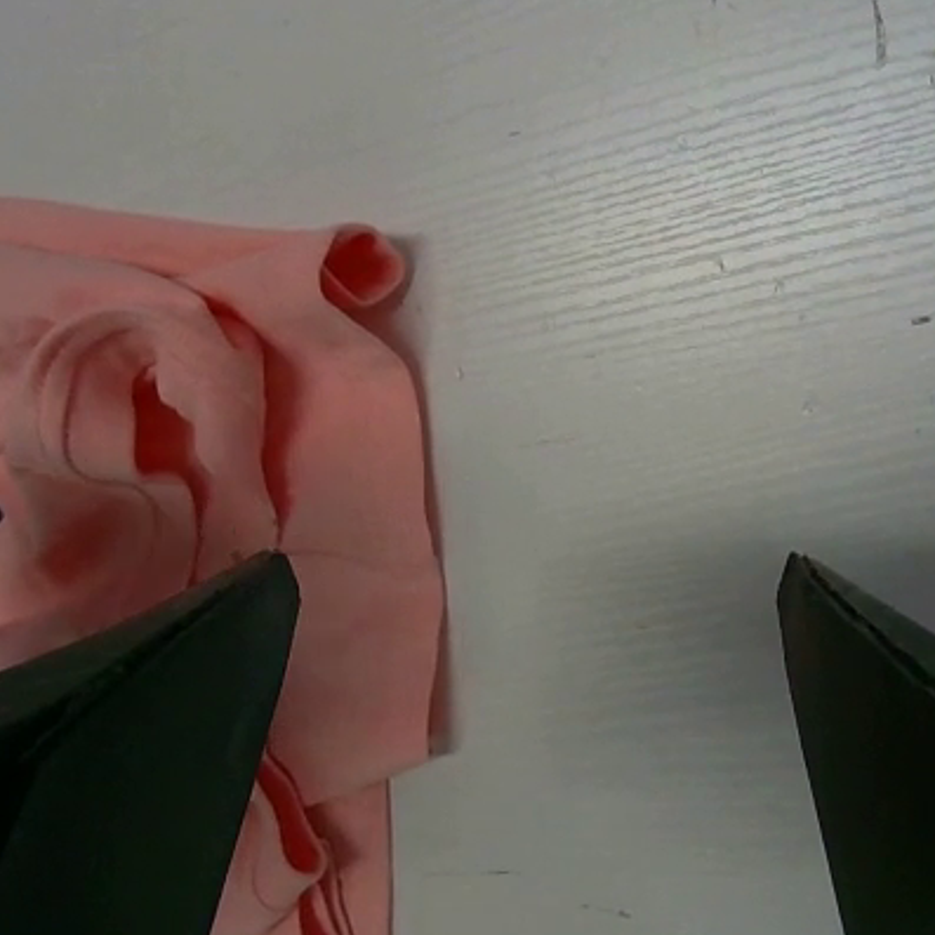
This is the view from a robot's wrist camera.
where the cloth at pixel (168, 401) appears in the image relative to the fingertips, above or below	above
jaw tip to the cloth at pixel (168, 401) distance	178 millimeters
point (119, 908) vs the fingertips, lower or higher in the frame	lower
